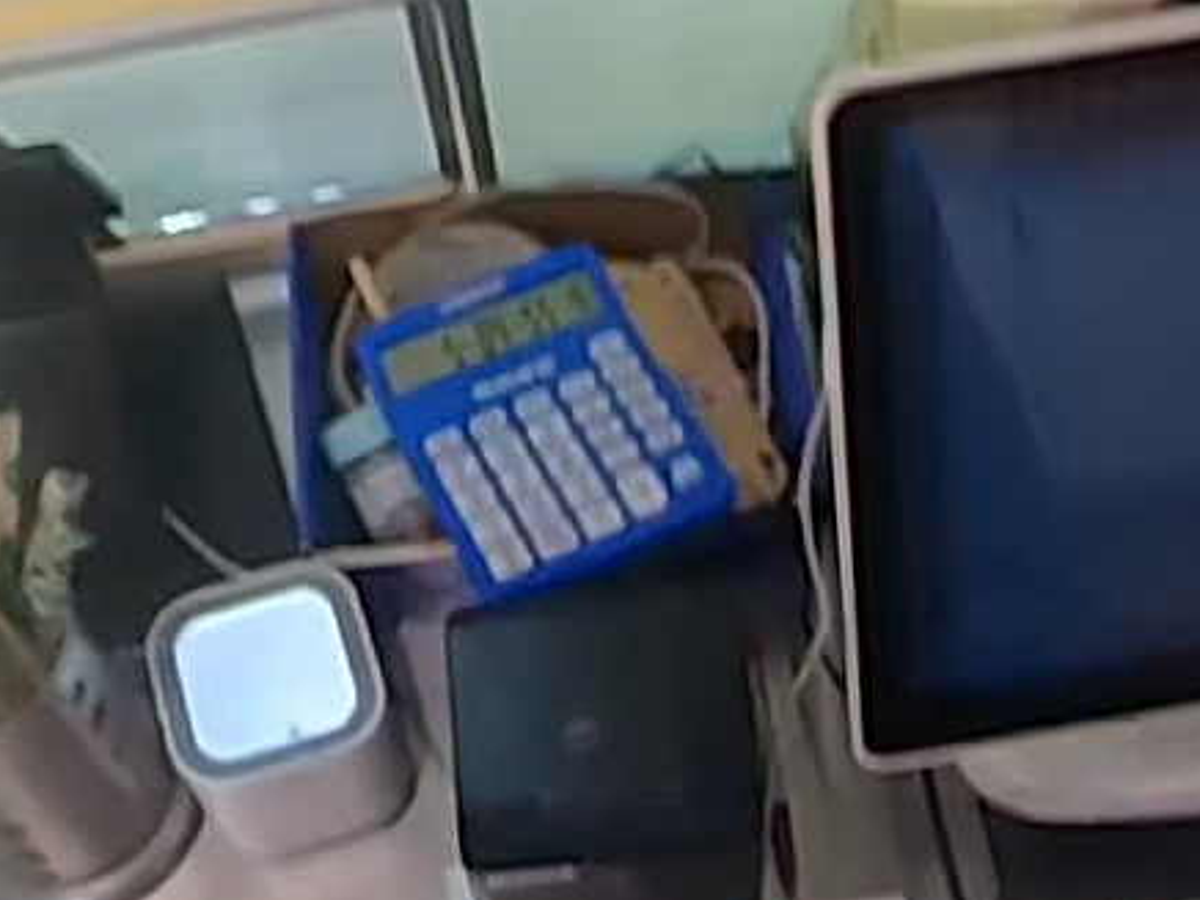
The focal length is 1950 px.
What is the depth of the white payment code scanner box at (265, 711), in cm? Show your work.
Opposite edges: (232, 579), (322, 851)
True size ≈ 12.3 cm
Size in the image = √((322 - 232)² + (851 - 579)²) = 287 px
Depth = focal length · true size / size in the image = 1950 · 12.3 / 287 = 83.6 cm
